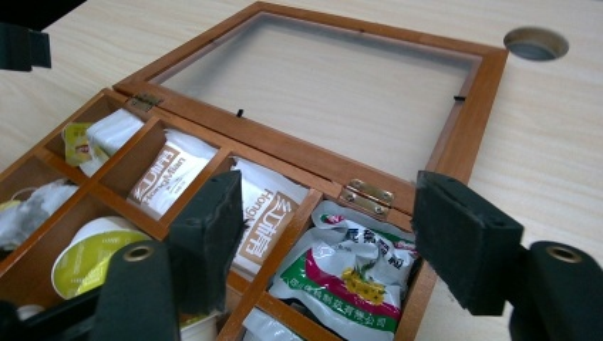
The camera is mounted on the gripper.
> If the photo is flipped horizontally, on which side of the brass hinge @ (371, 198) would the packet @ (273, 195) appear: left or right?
Right
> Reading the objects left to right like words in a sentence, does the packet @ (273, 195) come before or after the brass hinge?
Before
